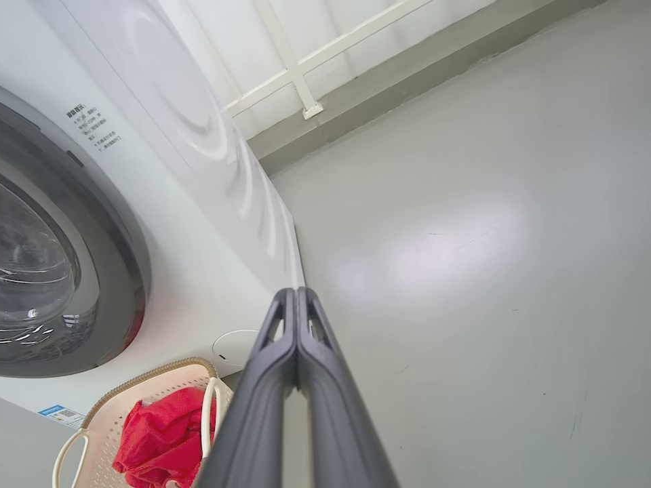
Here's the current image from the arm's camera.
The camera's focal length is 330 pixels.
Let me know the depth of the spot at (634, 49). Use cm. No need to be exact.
It's roughly 95 centimeters from the lens.
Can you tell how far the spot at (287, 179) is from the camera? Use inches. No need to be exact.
50 inches.
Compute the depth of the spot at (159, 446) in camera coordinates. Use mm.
It's 483 millimeters away.
